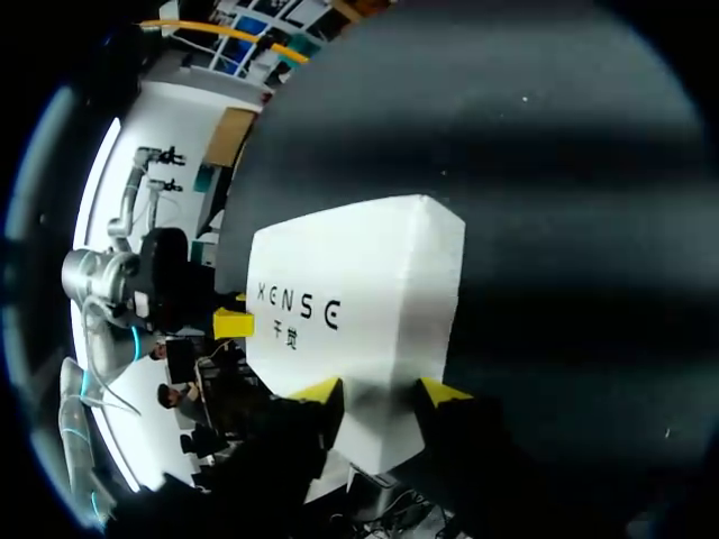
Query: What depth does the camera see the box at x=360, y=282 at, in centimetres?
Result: 11.3
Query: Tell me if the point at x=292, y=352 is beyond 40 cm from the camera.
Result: No.
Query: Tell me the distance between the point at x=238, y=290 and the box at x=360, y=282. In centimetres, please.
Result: 36.9
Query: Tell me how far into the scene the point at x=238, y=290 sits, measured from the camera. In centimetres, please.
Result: 38.7
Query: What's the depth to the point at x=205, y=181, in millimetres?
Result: 1554
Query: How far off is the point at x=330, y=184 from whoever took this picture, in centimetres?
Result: 21.1
